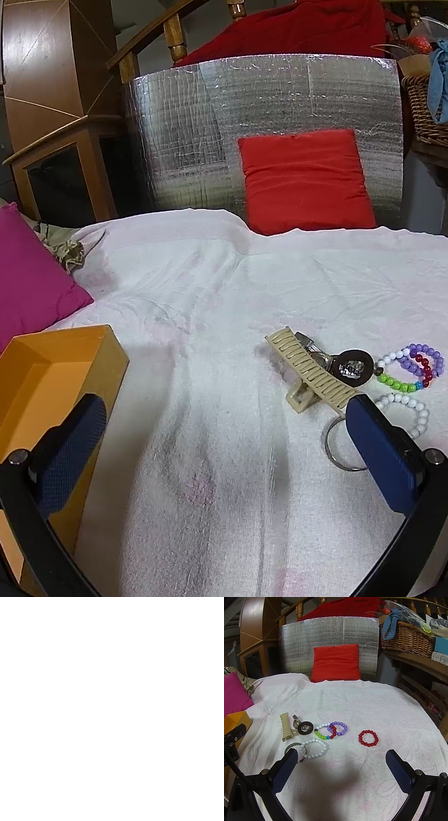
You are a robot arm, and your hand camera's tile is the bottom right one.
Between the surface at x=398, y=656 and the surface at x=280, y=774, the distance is 819 mm.
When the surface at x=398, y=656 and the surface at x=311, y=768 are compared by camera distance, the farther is the surface at x=398, y=656.
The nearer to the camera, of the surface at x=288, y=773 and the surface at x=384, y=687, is the surface at x=288, y=773.
